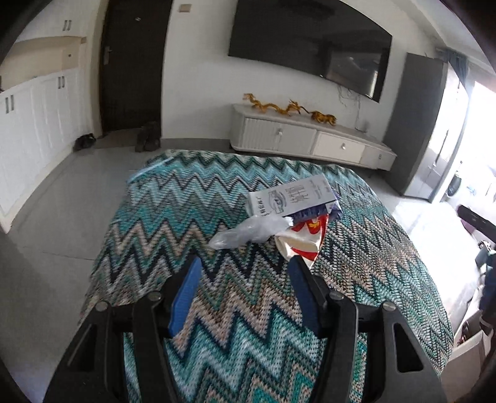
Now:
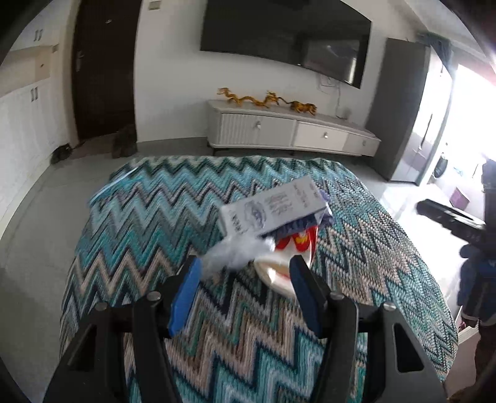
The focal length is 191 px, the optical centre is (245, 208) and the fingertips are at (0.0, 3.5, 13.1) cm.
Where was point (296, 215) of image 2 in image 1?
[311, 204]
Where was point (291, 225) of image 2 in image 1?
[306, 212]
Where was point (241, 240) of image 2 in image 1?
[265, 219]
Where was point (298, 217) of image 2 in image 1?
[312, 205]
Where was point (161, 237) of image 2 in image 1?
[195, 214]
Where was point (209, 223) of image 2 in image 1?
[237, 207]
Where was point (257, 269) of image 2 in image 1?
[277, 243]
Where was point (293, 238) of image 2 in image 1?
[307, 224]
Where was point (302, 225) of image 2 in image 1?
[315, 213]
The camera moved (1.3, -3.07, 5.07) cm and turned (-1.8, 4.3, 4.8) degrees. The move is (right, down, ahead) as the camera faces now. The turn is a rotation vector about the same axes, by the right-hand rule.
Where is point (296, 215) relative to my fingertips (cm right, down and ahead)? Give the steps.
In image 1: (311, 204)
Lens distortion: small
With the camera's turn undone = (311, 204) rotated by (1.8, -4.3, -4.8) degrees = (295, 193)
Parallax in y = 193 − 215 = -22 px
Pixels from centre = 193 − 208 = -15 px
Depth = (focal length × move down − pixels from centre × move ahead) / parallax = (191 × (-3.07) − (-15) × 5.07) / (-22) = (-586.37 − (-76.05)) / (-22) = -510.32 / (-22) = 23.2 cm
Right of the camera ≈ 6.4 cm
Down from the camera ≈ 0.8 cm
Offset = (right, down, depth) − fingertips = (6.4, 0.8, 23.2) − (0.0, 3.5, 13.1) = (6.4, -2.7, 10.1) cm
Between the fingers? no
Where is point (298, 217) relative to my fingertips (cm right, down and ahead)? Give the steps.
In image 1: (312, 205)
Lens distortion: small
With the camera's turn undone = (312, 205) rotated by (1.8, -4.3, -4.8) degrees = (296, 194)
Parallax in y = 194 − 217 = -23 px
Pixels from centre = 194 − 208 = -14 px
Depth = (focal length × move down − pixels from centre × move ahead) / parallax = (191 × (-3.07) − (-14) × 5.07) / (-23) = (-586.37 − (-70.98)) / (-23) = -515.39 / (-23) = 22.4 cm
Right of the camera ≈ 6.4 cm
Down from the camera ≈ 1.0 cm
Offset = (right, down, depth) − fingertips = (6.4, 1.0, 22.4) − (0.0, 3.5, 13.1) = (6.4, -2.5, 9.3) cm
Between the fingers? no
